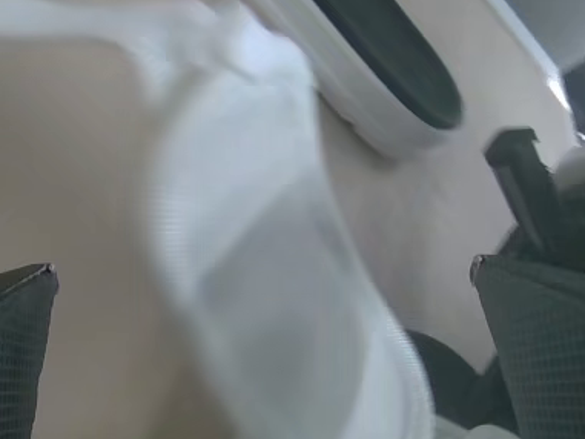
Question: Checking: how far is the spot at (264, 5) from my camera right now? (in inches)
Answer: 10.4 in

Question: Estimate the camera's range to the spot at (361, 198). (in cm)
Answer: 26.3 cm

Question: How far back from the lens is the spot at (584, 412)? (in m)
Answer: 0.076 m

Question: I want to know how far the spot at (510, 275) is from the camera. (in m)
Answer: 0.096 m

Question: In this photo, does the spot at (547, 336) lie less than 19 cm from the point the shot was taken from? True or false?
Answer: true

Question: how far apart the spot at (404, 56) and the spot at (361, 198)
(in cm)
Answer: 7.1 cm

